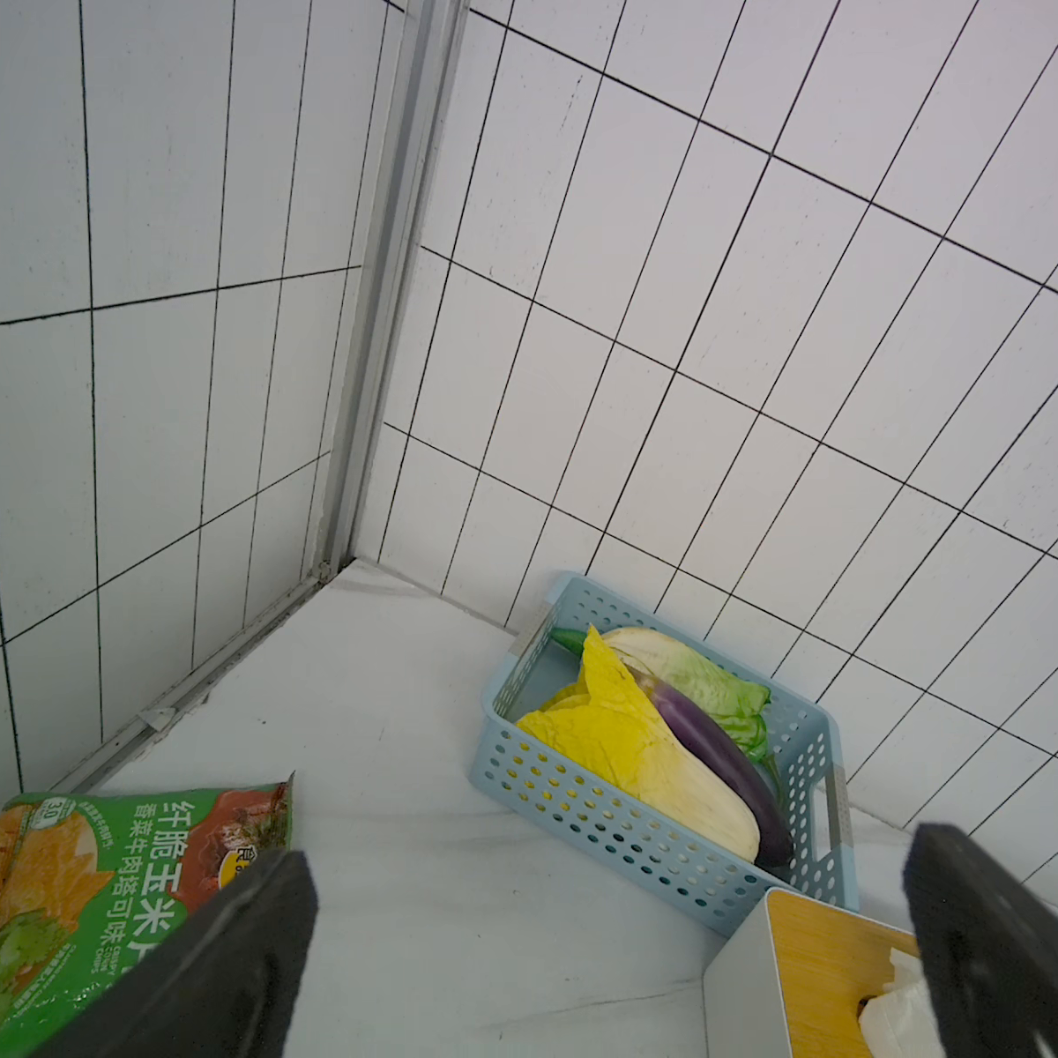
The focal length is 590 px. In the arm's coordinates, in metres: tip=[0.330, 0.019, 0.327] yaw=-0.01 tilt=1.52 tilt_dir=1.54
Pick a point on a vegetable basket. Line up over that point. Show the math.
Vegetable basket: at (678, 865)
Where the gripper would land: below the picture
Gap right in the picture ≈ 0.189 m
Gap up in the picture ≈ 0.198 m
Picture right, in the arm's axes = (cos(yaw), sin(yaw)) = (cos(-0.01), sin(-0.01)) = (1.000, -0.010)
Picture up, in the arm's axes = (-sin(yaw), cos(yaw)) = (0.010, 1.000)
Move = gap right × picture right + gap up × picture up = 0.189 × (1.000, -0.010) + 0.198 × (0.010, 1.000) = (0.191, 0.196) m
Target = tip + move = (0.330, 0.019) + (0.191, 0.196) = (0.521, 0.215) m
Length of the move = √(0.191² + 0.196²) = 0.274 m
Lined up already (within 0.02 m)? 0.274 ≥ 0.02, so no
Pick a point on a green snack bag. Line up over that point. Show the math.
Green snack bag: at (101, 872)
Where the gripper would land: below the picture
Gap right in the picture ≈ -0.146 m
Gap up in the picture ≈ 0.125 m
Picture right, in the arm's axes = (cos(yaw), sin(yaw)) = (cos(-0.01), sin(-0.01)) = (1.000, -0.010)
Picture up, in the arm's axes = (-sin(yaw), cos(yaw)) = (0.010, 1.000)
Move = gap right × picture right + gap up × picture up = -0.146 × (1.000, -0.010) + 0.125 × (0.010, 1.000) = (-0.145, 0.126) m
Target = tip + move = (0.330, 0.019) + (-0.145, 0.126) = (0.185, 0.145) m
Length of the move = √((-0.145)² + 0.126²) = 0.192 m
Lined up already (within 0.02 m)? 0.192 ≥ 0.02, so no
